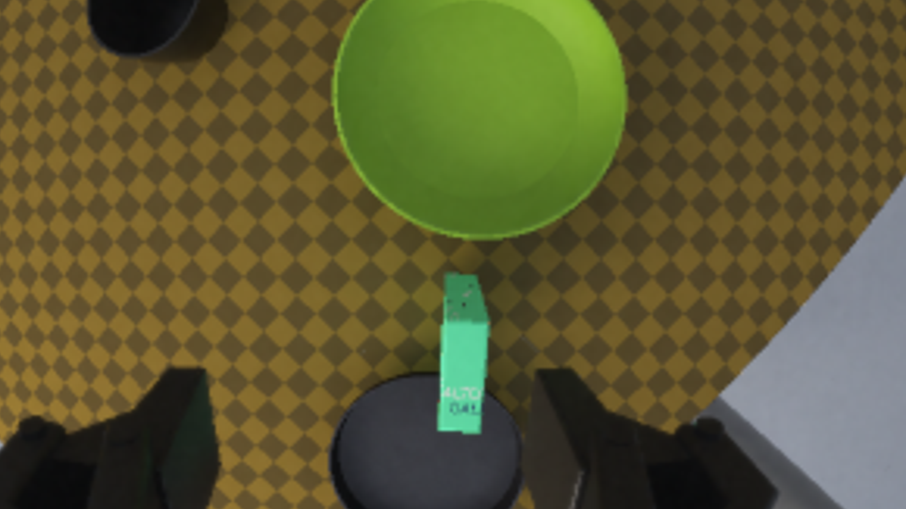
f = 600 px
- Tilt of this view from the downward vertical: 8 deg
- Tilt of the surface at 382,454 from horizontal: 0 deg
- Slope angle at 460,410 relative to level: 0 deg
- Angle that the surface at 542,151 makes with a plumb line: 89 deg
